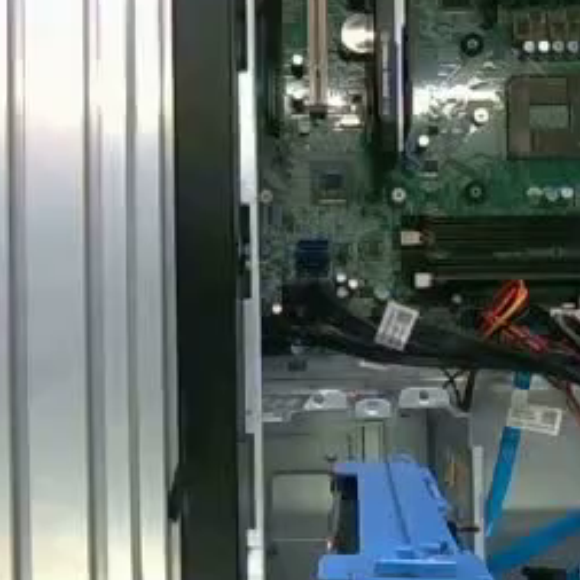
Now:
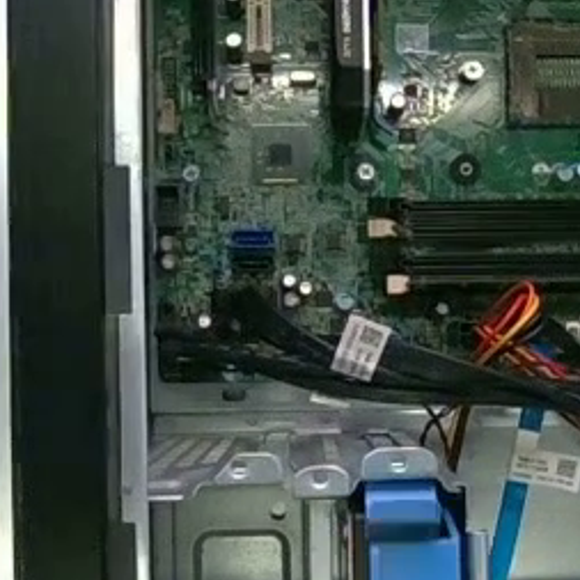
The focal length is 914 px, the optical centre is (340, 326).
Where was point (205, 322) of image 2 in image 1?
[277, 309]
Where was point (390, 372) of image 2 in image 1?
[418, 344]
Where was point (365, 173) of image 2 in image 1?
[398, 195]
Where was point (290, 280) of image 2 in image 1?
[341, 278]
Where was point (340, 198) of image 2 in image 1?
[379, 214]
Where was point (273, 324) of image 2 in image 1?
[331, 310]
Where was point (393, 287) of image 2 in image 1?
[419, 283]
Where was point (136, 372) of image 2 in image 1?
[254, 336]
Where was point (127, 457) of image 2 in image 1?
[249, 391]
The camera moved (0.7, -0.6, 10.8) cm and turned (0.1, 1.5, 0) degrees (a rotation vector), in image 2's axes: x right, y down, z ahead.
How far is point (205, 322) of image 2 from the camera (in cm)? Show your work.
Match in image 1: (277, 309)
Lens distortion: small
Without the rotation = (277, 309) rotated by (-0.1, -1.5, 0) degrees = (253, 311)
Shift in x = 253 - 205 = 48 px
Pixels from centre = 253 - 340 = -87 px
Depth = (focal length * move right - pixels from centre * move ahead) / shift = (914 * 0.7 - (-87) * 10.8) / 48 = (639.8 - (-939.6)) / 48 = 1579.4 / 48 = 32.9 cm
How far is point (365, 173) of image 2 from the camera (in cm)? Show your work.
Match in image 1: (398, 195)
Lens distortion: small
Without the rotation = (398, 195) rotated by (-0.1, -1.5, 0) degrees = (374, 197)
Shift in y = 197 - 173 = 24 px
Pixels from centre = 197 - 326 = -129 px
Depth = (focal length * move down - pixels from centre * move ahead) / shift = (914 * (-0.6) - (-129) * 10.8) / 24 = (-548.4 - (-1393.2)) / 24 = 844.8 / 24 = 35.2 cm
